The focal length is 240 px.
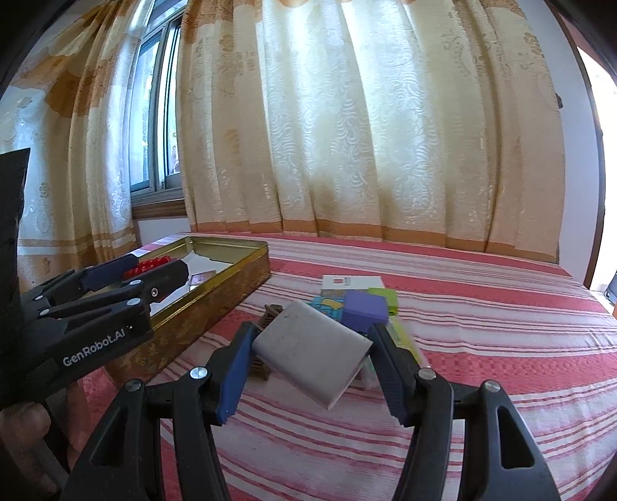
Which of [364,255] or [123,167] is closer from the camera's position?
[364,255]

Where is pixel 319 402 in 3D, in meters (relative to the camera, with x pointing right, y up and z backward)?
(0.003, -0.057, -0.087)

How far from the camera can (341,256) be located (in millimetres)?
448

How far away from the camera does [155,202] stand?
30.69 inches

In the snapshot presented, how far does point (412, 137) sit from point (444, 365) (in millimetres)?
435

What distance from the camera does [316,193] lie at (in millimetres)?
553

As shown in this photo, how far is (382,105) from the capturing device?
41.4cm

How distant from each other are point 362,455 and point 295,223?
52.1 cm

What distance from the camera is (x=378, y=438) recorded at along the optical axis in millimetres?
122

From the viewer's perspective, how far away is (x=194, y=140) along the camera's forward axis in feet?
1.819

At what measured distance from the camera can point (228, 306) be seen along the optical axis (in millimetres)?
272

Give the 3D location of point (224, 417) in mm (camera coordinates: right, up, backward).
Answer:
(-29, -50, -62)

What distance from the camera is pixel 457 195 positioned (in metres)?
0.434

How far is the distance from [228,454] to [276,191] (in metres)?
0.550

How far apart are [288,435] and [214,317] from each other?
0.531 ft

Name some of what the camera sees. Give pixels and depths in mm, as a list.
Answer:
- grey metal block [310,356]: 98 mm

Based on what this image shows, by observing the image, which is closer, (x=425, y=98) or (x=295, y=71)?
(x=425, y=98)

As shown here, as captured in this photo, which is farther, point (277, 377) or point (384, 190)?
point (384, 190)
